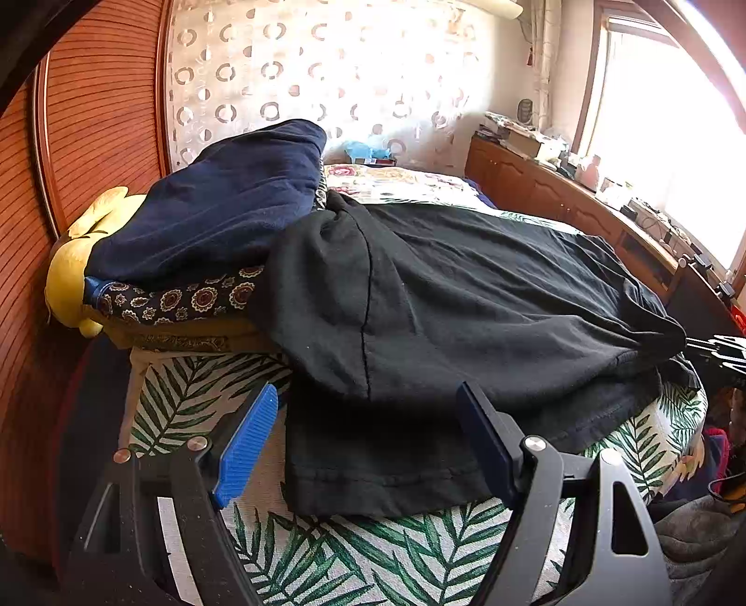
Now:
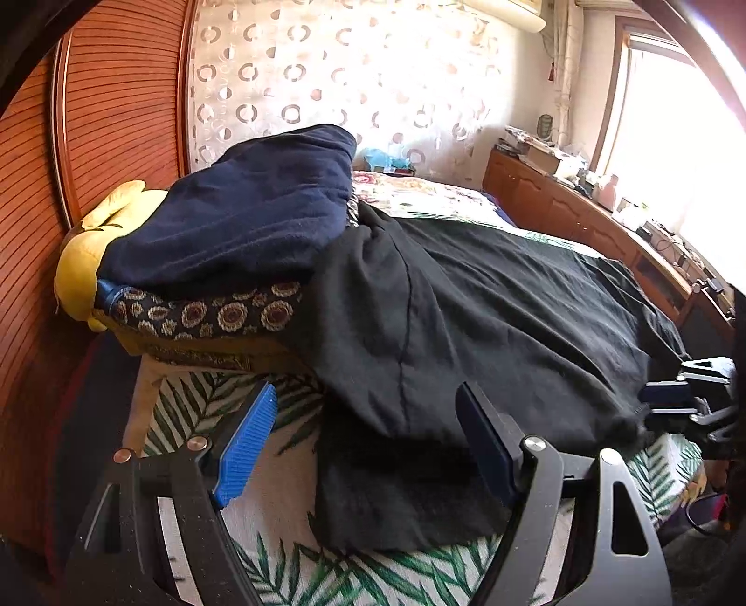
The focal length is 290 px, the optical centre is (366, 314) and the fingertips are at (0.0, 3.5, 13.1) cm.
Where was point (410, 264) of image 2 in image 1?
[372, 242]
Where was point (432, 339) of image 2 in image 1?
[395, 310]
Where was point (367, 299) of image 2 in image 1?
[324, 274]
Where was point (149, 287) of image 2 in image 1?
[132, 280]
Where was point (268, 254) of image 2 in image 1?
[235, 241]
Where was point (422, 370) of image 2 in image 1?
[384, 339]
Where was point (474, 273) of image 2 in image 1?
[445, 252]
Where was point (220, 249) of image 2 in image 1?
[193, 241]
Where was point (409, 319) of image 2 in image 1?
[369, 292]
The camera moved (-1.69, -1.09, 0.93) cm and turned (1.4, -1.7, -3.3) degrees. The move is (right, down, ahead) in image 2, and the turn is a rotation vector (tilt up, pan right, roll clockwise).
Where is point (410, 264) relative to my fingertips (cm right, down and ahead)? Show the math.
In image 1: (372, 242)
Lens distortion: small
Without the rotation = (372, 242) rotated by (-1.4, 1.7, 3.3) degrees = (384, 250)
Disparity in x = 384 - 410 = -26 px
Pixels from centre = 384 - 366 = 18 px
Depth = (focal length × move right - pixels from centre × move ahead) / disparity = (290 × (-1.69) - 18 × 0.93) / (-26) = (-490.1 - 16.74) / (-26) = -506.84 / (-26) = 19.5 cm
Right of the camera = (x - centre x) × depth / focal length = (410 - 366) × 19.5 / 290 = 3.0 cm
Down from the camera = (y - centre y) × depth / focal length = (264 - 314) × 19.5 / 290 = -3.4 cm
From the fingertips = (right, down, depth) - fingertips = (3.0, -3.4, 19.5) - (0.0, 3.5, 13.1) = (3.0, -6.9, 6.4) cm
Between the fingers? no
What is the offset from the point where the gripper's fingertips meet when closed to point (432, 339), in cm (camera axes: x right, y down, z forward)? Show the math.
In image 1: (395, 310)
Lens distortion: too large to triangulate
Depth by eye ≈ 17.2 cm
Right of the camera = (x - centre x) × depth / focal length = (432 - 366) × 17.2 / 290 = 3.9 cm
Down from the camera = (y - centre y) × depth / focal length = (339 - 314) × 17.2 / 290 = 1.5 cm
From the fingertips = (right, down, depth) - fingertips = (3.9, 1.5, 17.2) - (0.0, 3.5, 13.1) = (3.9, -2.0, 4.1) cm
Between the fingers? no
